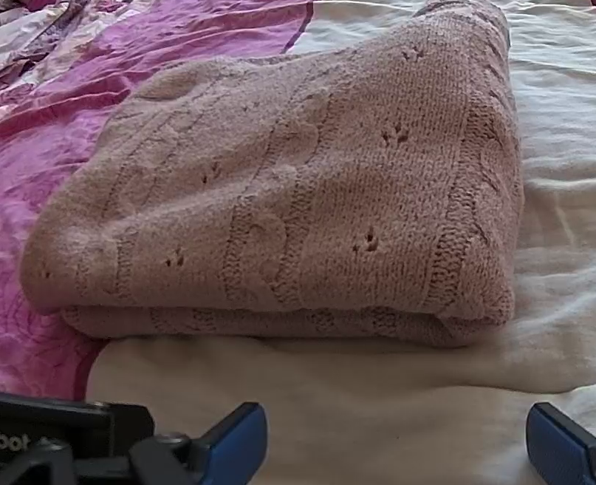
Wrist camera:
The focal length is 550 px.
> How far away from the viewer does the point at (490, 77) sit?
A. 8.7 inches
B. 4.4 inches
A
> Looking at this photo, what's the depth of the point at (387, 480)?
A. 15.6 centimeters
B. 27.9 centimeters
A
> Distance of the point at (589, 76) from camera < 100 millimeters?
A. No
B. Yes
A
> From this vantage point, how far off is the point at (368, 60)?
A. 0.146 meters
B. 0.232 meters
B
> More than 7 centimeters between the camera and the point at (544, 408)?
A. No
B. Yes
B
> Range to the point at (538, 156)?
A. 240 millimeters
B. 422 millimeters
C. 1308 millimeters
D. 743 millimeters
A
